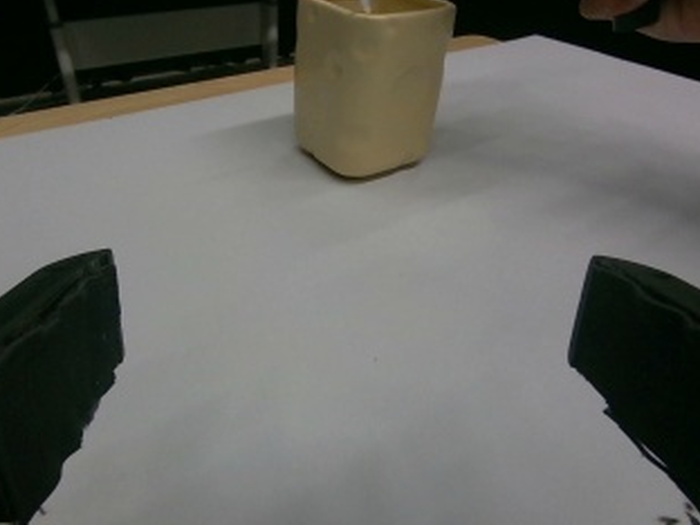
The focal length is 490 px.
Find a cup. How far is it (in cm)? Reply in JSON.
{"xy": [371, 54], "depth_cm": 29.0}
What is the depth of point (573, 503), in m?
0.175
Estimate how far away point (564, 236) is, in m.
0.306
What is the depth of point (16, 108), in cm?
192.7
